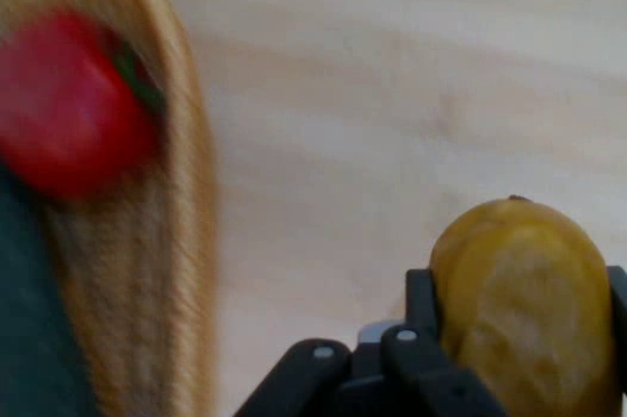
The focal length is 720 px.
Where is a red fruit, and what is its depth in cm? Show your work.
Pixel: (67, 100)
Opposite edges: (81, 16), (81, 195)
Span in the image = 195 - 16 = 179 px
Real span ≈ 8.1 cm
Distance = focal length × real span / span in the image = 720 × 8.1 / 179 = 32.6 cm
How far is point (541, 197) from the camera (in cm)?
32.9
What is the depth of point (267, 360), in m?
0.329
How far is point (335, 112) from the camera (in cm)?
36.0
